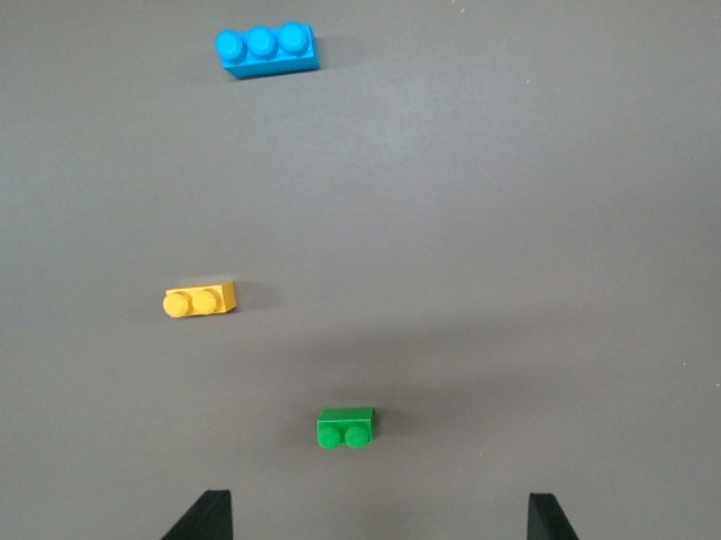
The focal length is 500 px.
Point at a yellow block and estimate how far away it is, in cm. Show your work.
Location: (212, 298)
Edge pixels: (163, 305), (235, 296)
Span in the image = sqrt((235 - 163)^2 + (305 - 296)^2) = 73 px
Physical span ≈ 7.5 cm
Distance from the camera = focal length * physical span / span in the image = 500 * 7.5 / 73 = 51.4 cm
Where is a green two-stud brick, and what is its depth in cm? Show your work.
Location: (348, 425)
Edge pixels: (317, 428), (373, 428)
Span in the image = 373 - 317 = 56 px
Physical span ≈ 6.3 cm
Distance from the camera = focal length * physical span / span in the image = 500 * 6.3 / 56 = 56.2 cm
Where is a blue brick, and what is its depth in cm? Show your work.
Location: (256, 52)
Edge pixels: (219, 56), (316, 44)
Span in the image = sqrt((316 - 219)^2 + (56 - 44)^2) = 98 px
Physical span ≈ 9.7 cm
Distance from the camera = focal length * physical span / span in the image = 500 * 9.7 / 98 = 49.5 cm
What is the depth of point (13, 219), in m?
0.567
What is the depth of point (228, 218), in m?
0.571
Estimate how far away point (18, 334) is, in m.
0.593
